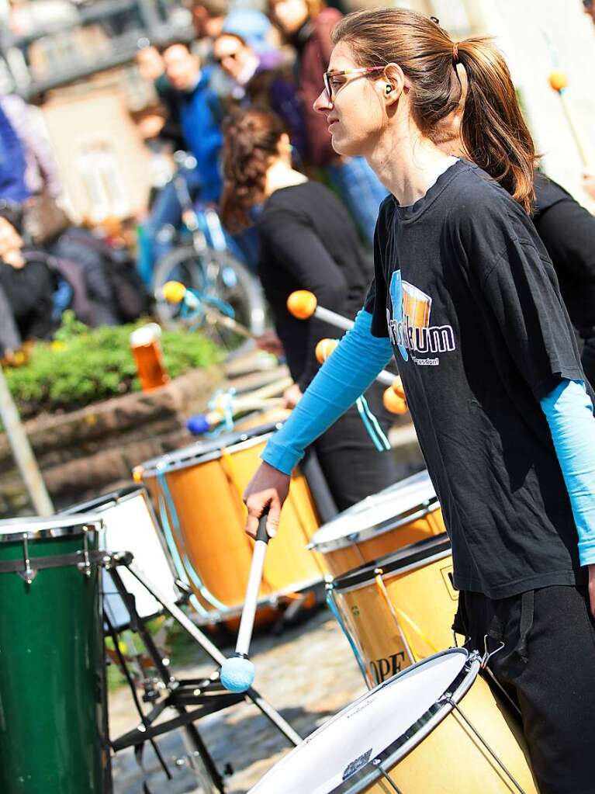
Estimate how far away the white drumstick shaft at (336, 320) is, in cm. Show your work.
Edges: (315, 310), (351, 327)
Real size ≈ 10.9 cm
Size in pixels = √((351 − 315)² + (327 − 310)²) = 40 px
Focal length ≈ 2470 px
Distance = focal length × real size / size in pixels = 2470 × 10.9 / 40 = 673.1 cm
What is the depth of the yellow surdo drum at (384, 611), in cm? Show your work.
Edges: (331, 608), (451, 553)
Real size ≈ 27.7 cm
Size in pixels = √((451 − 331)² + (608 − 553)²) = 132 px
Distance = focal length × real size / size in pixels = 2470 × 27.7 / 132 = 518.3 cm
